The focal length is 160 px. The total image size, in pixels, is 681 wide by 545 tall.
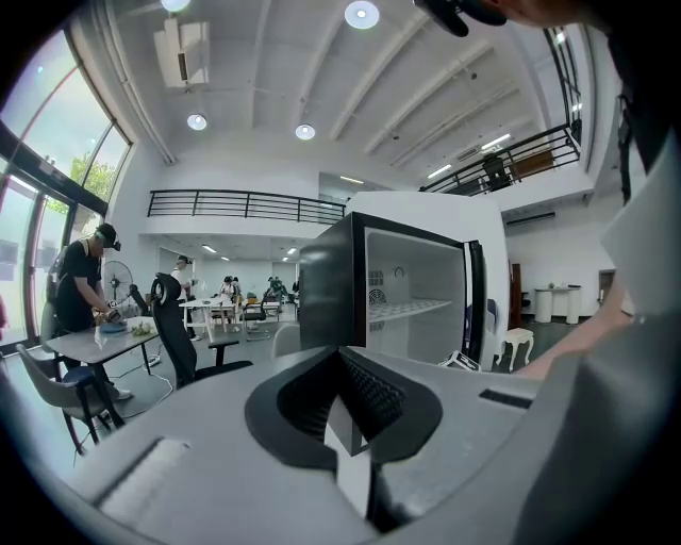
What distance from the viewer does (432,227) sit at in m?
2.290

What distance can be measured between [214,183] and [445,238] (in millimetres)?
5201

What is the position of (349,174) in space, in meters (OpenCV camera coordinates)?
(0.382, -3.177, 4.885)

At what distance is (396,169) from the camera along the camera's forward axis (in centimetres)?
558.5

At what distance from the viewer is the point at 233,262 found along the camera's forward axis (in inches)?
188.35

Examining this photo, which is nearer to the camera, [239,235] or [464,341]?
[464,341]

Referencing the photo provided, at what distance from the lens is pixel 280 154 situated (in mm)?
4042

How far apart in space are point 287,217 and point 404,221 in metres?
3.014

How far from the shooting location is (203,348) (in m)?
2.127

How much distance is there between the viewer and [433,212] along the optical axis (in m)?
2.266

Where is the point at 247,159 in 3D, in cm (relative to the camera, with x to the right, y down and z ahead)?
(-257.8, -314.0, 368.5)

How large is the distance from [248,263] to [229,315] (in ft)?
6.690

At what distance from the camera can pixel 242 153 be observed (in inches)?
142.06

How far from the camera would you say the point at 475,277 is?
38.7 centimetres

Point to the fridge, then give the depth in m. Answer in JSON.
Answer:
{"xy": [330, 286], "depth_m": 0.298}

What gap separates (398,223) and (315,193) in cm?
483.7

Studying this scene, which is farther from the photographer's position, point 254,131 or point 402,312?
point 254,131

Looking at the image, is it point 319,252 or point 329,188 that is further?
point 329,188
